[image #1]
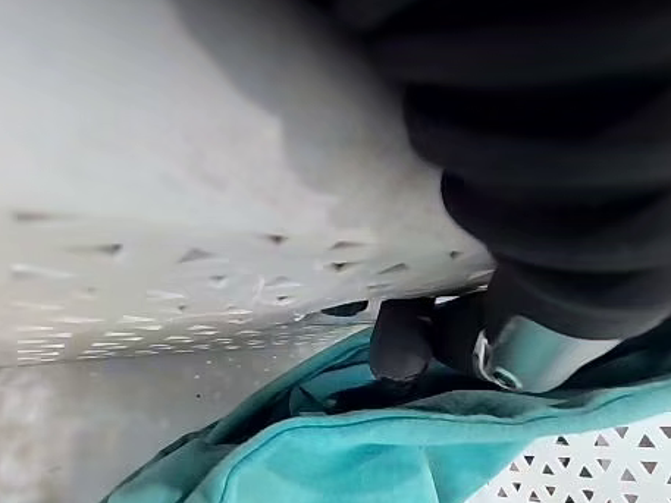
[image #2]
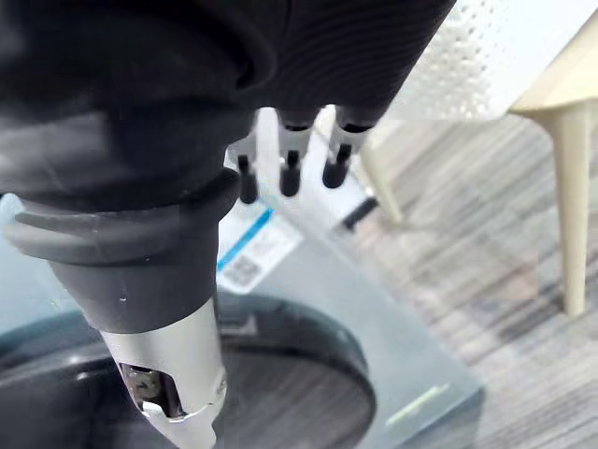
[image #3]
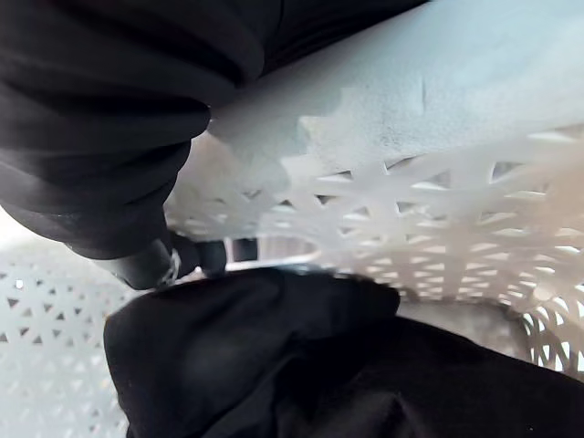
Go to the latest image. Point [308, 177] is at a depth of 0.08 m.
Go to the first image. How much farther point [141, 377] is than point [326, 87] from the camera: 0.16 m.
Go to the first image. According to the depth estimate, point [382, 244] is 0.10 m from the camera.
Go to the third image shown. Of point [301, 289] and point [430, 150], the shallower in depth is point [430, 150].
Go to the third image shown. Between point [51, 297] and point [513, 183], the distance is 0.23 m.
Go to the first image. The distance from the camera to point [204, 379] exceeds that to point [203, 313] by 0.09 m.
